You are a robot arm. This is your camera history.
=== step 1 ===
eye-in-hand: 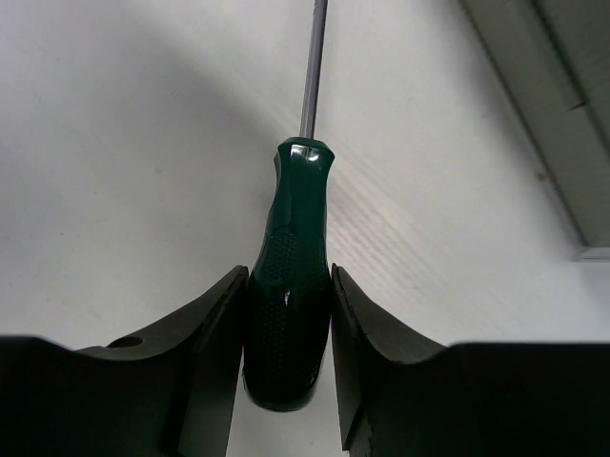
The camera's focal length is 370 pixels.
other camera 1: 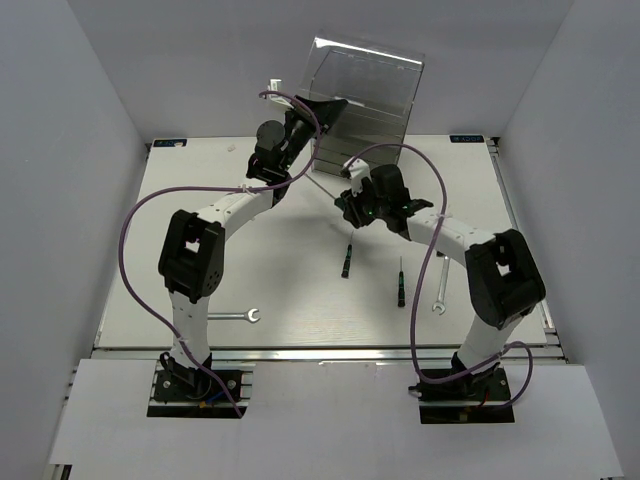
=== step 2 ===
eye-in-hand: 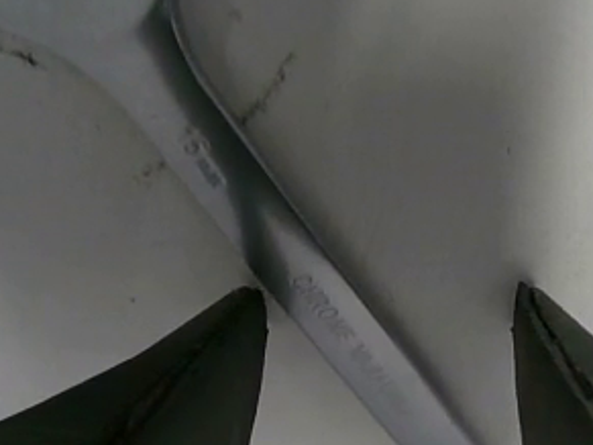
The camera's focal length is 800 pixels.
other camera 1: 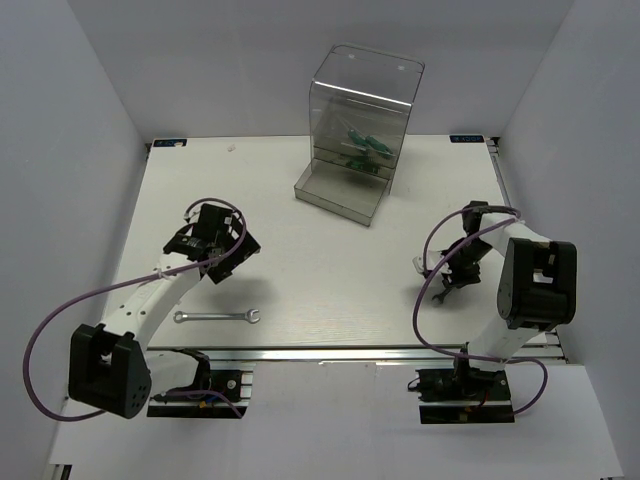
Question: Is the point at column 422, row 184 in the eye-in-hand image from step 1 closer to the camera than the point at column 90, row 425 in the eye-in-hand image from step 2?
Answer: No

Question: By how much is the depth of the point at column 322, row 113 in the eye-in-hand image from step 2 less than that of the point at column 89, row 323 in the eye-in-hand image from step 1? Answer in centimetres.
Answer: 11.5

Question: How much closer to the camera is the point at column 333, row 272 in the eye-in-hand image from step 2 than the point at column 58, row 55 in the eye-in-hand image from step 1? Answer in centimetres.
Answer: 10.5

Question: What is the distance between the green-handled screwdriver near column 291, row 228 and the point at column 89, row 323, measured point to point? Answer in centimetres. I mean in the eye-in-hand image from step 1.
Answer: 18.3

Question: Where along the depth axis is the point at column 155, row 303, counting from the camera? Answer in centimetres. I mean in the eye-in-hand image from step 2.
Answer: 15.6

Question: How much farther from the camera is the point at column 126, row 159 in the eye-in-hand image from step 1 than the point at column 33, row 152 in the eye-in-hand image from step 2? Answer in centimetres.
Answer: 10.9

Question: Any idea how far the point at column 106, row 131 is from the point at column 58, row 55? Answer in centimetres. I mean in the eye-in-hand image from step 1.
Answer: 6.3

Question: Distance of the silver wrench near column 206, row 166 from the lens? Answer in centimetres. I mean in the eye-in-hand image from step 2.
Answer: 13.3

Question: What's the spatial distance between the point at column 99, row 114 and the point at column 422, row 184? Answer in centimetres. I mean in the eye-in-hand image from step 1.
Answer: 22.1

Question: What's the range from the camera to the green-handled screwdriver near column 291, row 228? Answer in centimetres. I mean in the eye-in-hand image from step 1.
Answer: 13.1

